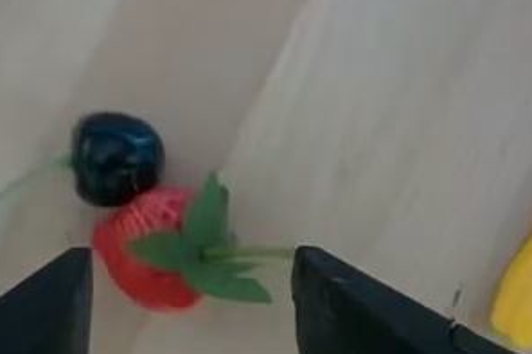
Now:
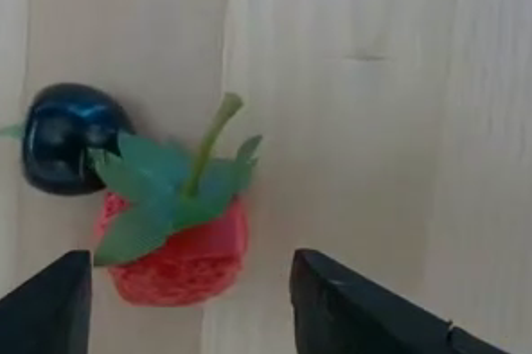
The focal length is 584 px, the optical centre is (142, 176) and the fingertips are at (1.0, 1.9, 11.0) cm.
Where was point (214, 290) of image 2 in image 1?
[174, 304]
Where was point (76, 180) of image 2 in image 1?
[101, 189]
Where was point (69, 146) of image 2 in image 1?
[108, 163]
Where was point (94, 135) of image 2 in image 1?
[134, 159]
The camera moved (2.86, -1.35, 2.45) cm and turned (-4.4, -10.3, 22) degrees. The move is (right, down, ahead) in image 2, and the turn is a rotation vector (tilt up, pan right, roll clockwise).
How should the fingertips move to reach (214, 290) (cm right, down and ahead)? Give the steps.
Match in image 1: (174, 304)
Lens distortion: small
Corrected for the turn = (174, 304) rotated by (4.4, 10.3, -22) degrees = (317, 220)
Shift in x = 317 - 214 = 103 px
Pixels from centre = 317 - 142 = 175 px
Depth = (focal length · move right - pixels from centre · move ahead) / shift = (584 · 2.86 - 175 · 2.45) / 103 = (1670.24 - 428.75) / 103 = 1241.49 / 103 = 12.1 cm
Right of the camera = (x - centre x) · depth / focal length = (214 - 142) · 12.1 / 584 = 1.5 cm
Down from the camera = (y - centre y) · depth / focal length = (290 - 176) · 12.1 / 584 = 2.4 cm
Offset = (right, down, depth) - fingertips = (1.5, 2.4, 12.1) - (1.0, 1.9, 11.0) = (0.5, 0.5, 1.1) cm
If I closed now, would that point be between the fingertips? maybe
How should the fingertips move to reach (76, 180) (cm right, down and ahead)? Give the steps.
Match in image 1: (101, 189)
Lens distortion: small
Corrected for the turn = (101, 189) rotated by (4.4, 10.3, -22) degrees = (203, 140)
Shift in x = 203 - 76 = 127 px
Pixels from centre = 203 - 142 = 61 px
Depth = (focal length · move right - pixels from centre · move ahead) / shift = (584 · 2.86 - 61 · 2.45) / 127 = (1670.24 - 149.45) / 127 = 1520.79 / 127 = 12.0 cm
Right of the camera = (x - centre x) · depth / focal length = (76 - 142) · 12.0 / 584 = -1.4 cm
Down from the camera = (y - centre y) · depth / focal length = (180 - 176) · 12.0 / 584 = 0.1 cm
Offset = (right, down, depth) - fingertips = (-1.4, 0.1, 12.0) - (1.0, 1.9, 11.0) = (-2.4, -1.8, 1.0) cm
If I closed now, would that point be between the fingertips? no
